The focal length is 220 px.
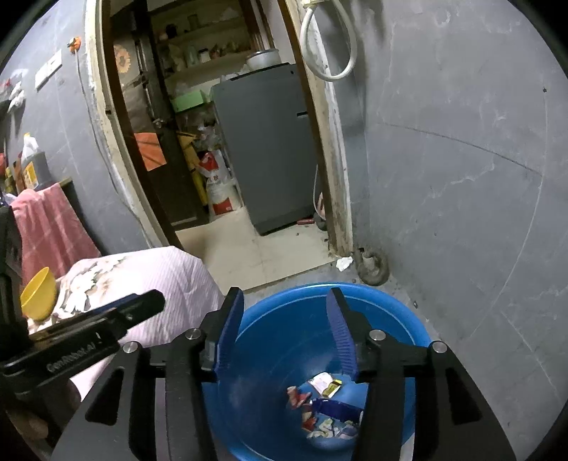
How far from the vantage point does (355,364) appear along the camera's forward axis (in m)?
0.064

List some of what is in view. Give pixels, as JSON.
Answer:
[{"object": "yellow bowl", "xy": [39, 298]}]

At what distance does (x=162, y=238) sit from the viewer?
0.751 m

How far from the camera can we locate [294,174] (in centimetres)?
108.3

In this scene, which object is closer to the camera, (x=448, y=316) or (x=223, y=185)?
(x=448, y=316)

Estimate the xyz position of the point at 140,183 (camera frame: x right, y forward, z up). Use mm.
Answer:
(-508, 650, 191)

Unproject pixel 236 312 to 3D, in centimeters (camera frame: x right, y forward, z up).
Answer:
(-2.2, 10.1, -3.7)

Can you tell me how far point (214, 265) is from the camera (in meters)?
1.147

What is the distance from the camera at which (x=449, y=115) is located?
294 mm

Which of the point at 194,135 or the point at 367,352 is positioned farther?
the point at 194,135

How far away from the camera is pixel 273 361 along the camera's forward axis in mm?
341

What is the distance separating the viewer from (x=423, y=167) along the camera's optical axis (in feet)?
1.470

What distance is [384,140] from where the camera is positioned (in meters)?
0.564

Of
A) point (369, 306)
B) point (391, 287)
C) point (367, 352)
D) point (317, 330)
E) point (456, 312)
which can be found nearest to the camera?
point (367, 352)

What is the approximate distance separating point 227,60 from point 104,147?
148.6cm

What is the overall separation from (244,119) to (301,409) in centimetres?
106.7

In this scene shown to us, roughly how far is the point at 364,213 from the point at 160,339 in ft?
2.664

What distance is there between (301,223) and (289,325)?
94.4 cm
